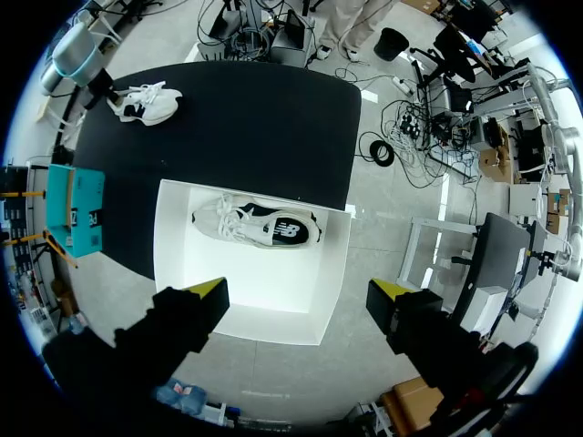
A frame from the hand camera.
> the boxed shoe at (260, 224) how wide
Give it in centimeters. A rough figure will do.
8 centimeters
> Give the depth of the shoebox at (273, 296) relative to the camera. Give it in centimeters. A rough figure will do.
48 centimeters
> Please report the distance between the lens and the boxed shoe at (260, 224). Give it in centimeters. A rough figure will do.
37 centimeters
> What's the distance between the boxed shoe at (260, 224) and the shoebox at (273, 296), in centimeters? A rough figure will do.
23 centimeters
